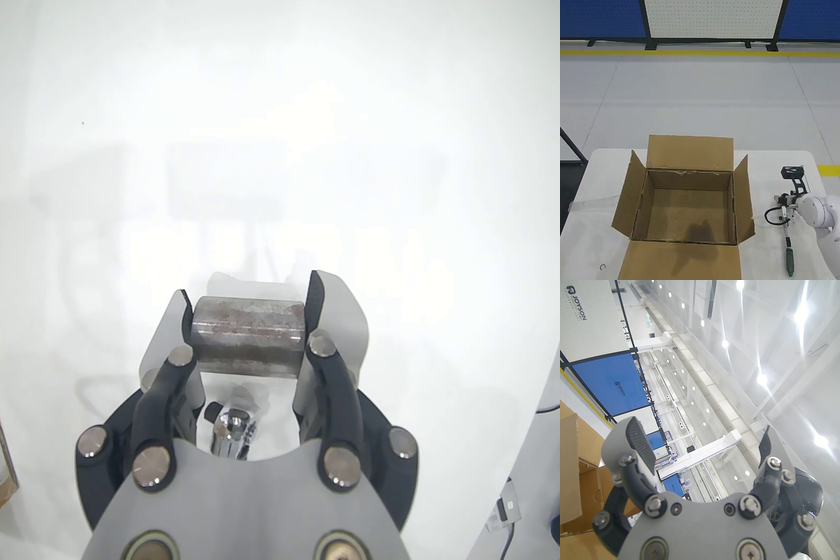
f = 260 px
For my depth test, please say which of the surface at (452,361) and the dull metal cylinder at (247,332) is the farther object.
The surface at (452,361).
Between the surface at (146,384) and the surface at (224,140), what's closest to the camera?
The surface at (146,384).
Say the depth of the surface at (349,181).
About 0.134 metres.
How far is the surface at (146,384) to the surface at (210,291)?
About 0.072 metres.
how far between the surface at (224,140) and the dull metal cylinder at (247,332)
About 0.098 metres.
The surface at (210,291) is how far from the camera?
About 0.147 metres.
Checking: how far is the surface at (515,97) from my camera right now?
About 0.124 metres.
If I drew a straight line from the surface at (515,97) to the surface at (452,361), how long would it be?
About 0.145 metres.
